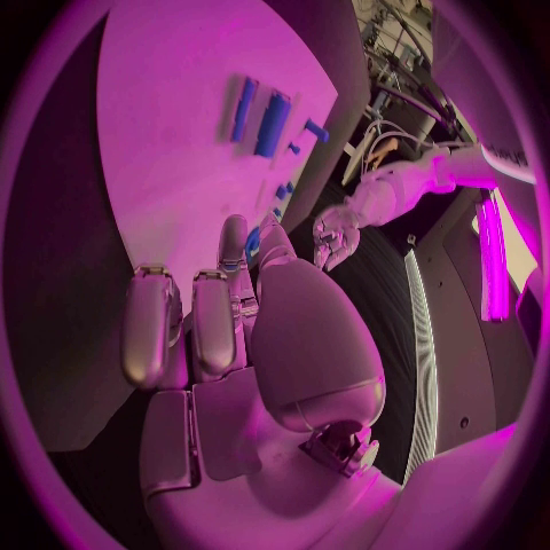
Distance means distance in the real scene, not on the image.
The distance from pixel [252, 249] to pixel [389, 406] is 52.7 inches.
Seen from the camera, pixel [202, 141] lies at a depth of 4.5 inches.
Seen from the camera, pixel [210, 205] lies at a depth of 7.0 inches.
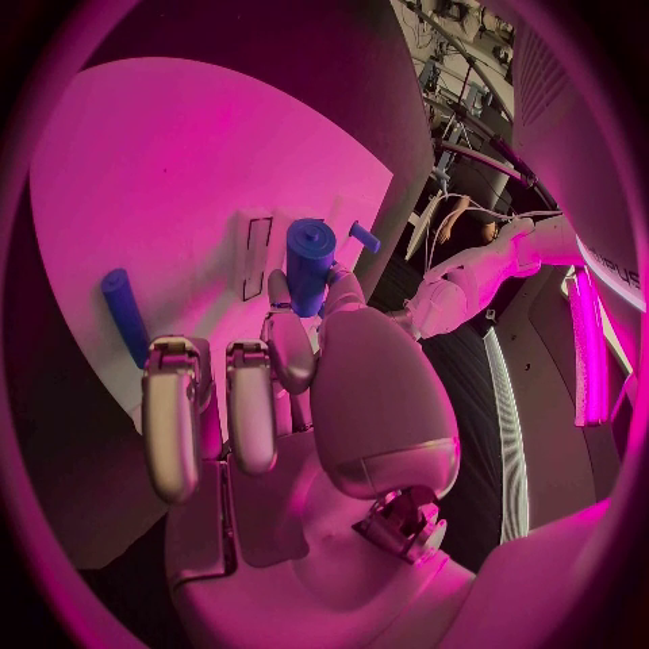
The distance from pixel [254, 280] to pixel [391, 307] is 63.6 inches.
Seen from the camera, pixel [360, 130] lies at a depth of 5.6 inches.
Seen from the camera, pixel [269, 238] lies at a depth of 4.8 inches.
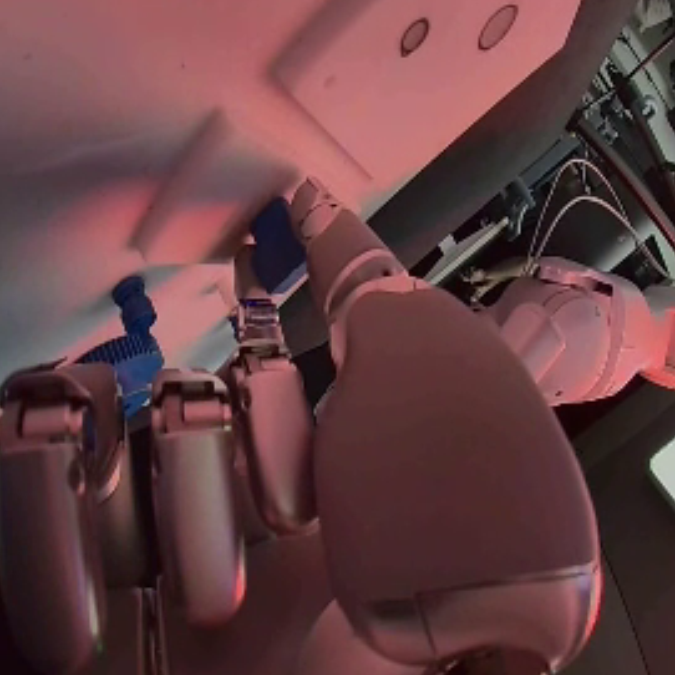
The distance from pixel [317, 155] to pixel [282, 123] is 1.2 inches.
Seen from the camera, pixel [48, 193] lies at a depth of 2.4 inches.
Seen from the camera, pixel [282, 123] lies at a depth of 4.0 inches.
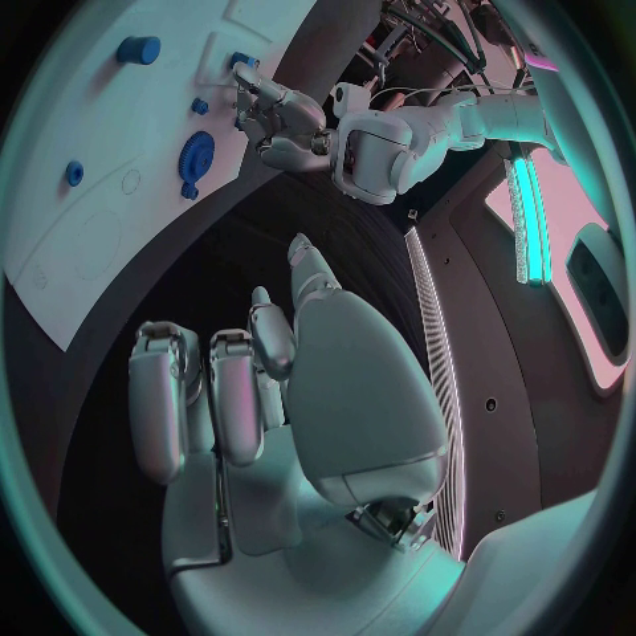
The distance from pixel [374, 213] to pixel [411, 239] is 35.3 inches.
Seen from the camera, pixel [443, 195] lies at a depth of 88.7 inches.
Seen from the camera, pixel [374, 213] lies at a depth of 85.2 inches.
